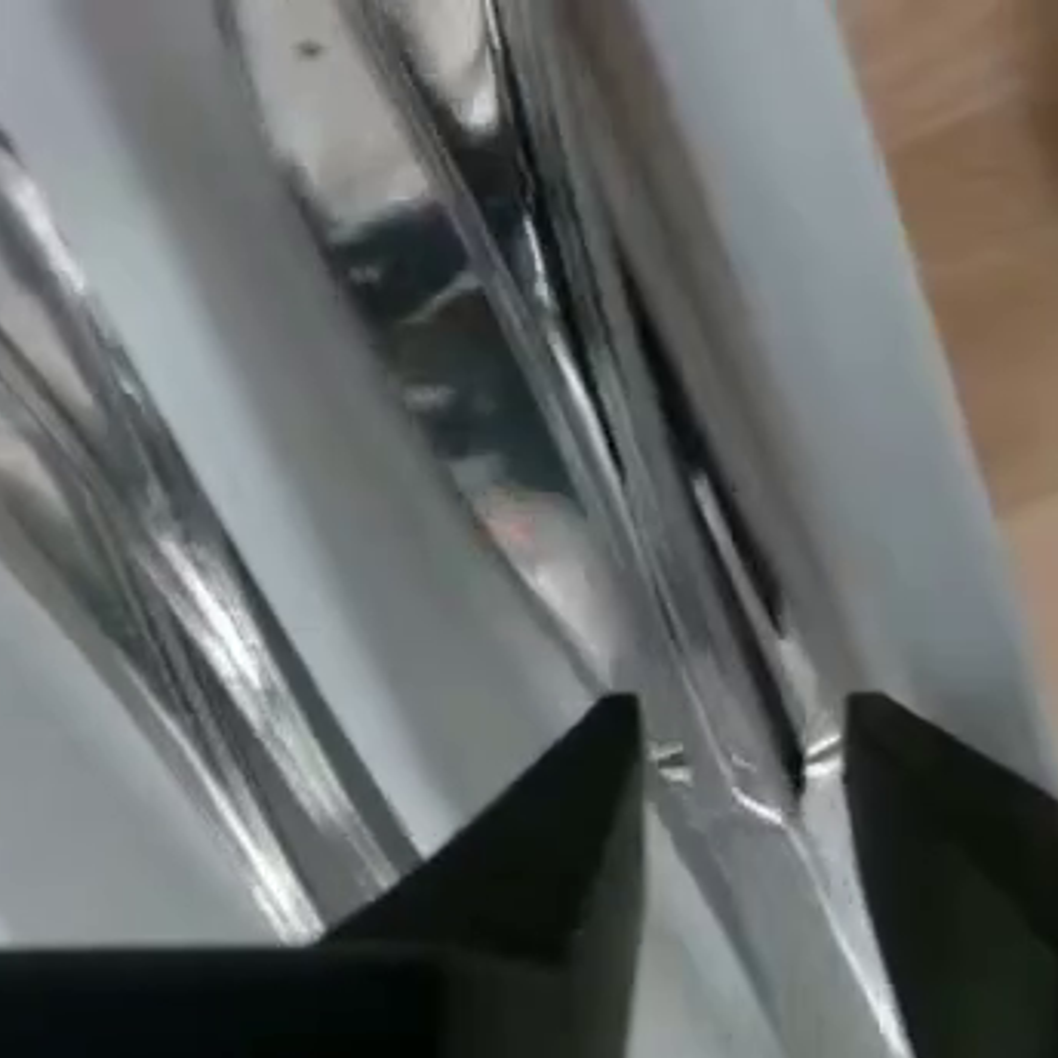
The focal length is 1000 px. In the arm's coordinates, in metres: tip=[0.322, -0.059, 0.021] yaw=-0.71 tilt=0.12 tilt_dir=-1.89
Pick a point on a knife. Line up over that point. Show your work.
Knife: at (696, 659)
Going straight down, the gripper lands at: (706, 617)
Error right in the picture ≈ -0.001 m
Error up in the picture ≈ -0.007 m
Picture right, in the arm's axes = (cos(yaw), sin(yaw)) = (cos(-0.71), sin(-0.71)) = (0.758, -0.652)
Picture up, in the arm's axes = (-sin(yaw), cos(yaw)) = (0.652, 0.758)
Move = error right × picture right + error up × picture up = -0.001 × (0.758, -0.652) + (-0.007) × (0.652, 0.758) = (-0.005, -0.005) m
Goal = tip + move = (0.322, -0.059) + (-0.005, -0.005) = (0.317, -0.064) m
Length of the move = √((-0.005)² + (-0.005)²) = 0.007 m
Lined up already (within 0.02 m)? 0.007 < 0.02, so yes
